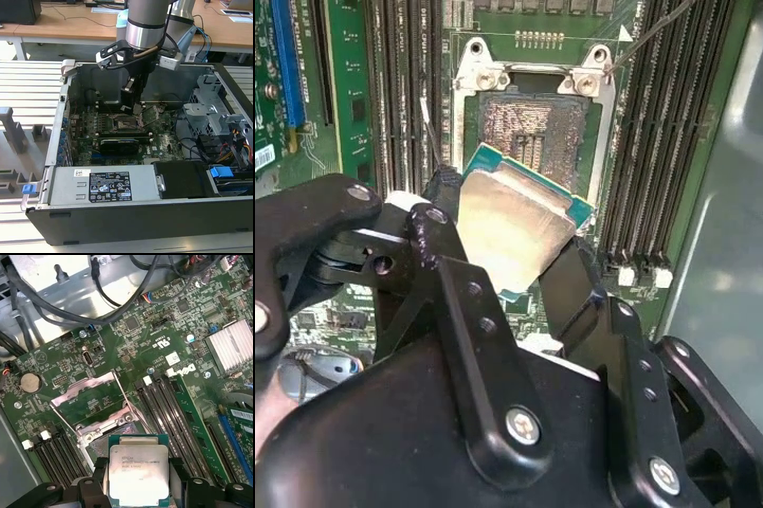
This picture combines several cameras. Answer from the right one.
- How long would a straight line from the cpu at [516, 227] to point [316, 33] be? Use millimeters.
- Looks like 130 millimeters.
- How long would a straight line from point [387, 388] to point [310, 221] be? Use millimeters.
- Looks like 40 millimeters.
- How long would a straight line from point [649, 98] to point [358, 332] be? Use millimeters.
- Looks like 213 millimeters.
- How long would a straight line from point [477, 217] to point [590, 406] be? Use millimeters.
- Looks like 75 millimeters.
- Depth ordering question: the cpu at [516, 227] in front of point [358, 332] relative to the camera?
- yes
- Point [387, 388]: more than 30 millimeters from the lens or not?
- yes
